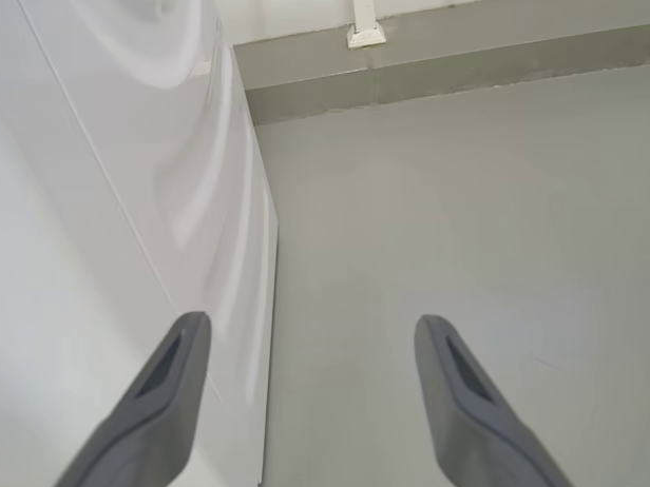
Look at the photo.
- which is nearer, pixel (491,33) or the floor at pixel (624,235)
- the floor at pixel (624,235)
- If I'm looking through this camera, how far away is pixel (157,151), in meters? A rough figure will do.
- 0.30 meters
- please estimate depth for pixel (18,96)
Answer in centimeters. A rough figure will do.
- 18 centimeters
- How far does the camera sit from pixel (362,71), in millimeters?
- 942 millimeters
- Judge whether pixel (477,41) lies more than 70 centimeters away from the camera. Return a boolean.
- true
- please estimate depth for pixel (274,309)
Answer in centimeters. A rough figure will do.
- 63 centimeters
